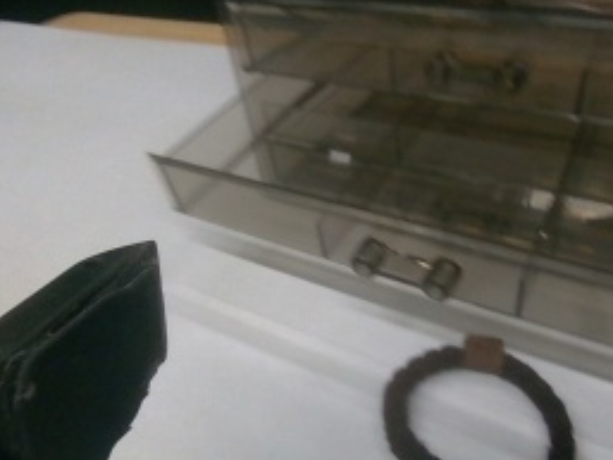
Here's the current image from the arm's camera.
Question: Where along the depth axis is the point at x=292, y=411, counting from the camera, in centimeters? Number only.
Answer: 18.6

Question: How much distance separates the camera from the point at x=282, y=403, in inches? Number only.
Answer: 7.4

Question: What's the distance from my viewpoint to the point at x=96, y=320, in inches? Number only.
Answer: 2.7

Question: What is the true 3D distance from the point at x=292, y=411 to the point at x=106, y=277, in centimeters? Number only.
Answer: 12.9

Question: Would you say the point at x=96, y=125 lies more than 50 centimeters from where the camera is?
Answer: no

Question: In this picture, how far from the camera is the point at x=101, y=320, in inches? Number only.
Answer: 2.7

